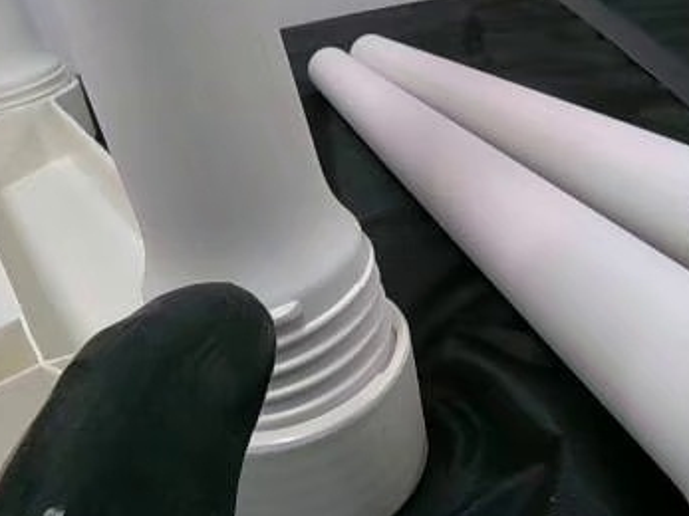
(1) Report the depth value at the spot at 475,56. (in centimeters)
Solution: 43.0cm.
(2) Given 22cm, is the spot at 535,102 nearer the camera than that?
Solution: No.
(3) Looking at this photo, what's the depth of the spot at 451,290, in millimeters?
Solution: 235mm.
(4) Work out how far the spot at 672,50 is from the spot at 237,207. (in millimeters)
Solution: 319mm.
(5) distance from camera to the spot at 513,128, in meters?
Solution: 0.279m.
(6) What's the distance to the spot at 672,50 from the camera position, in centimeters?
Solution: 38.2cm.
